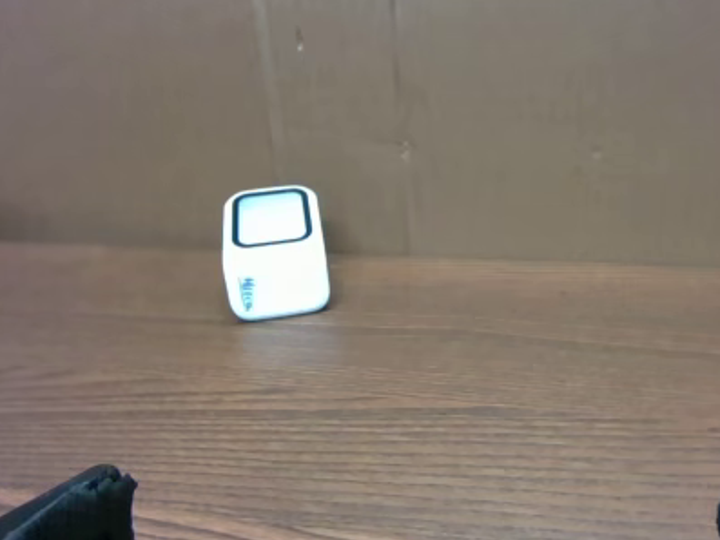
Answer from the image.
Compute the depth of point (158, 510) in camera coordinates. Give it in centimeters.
Approx. 35.1cm.
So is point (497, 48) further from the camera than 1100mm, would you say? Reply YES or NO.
NO.
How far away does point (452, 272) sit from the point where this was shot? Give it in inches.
Approx. 23.9in.
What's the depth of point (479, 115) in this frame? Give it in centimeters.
Approx. 57.0cm.
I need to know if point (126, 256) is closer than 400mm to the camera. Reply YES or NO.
NO.
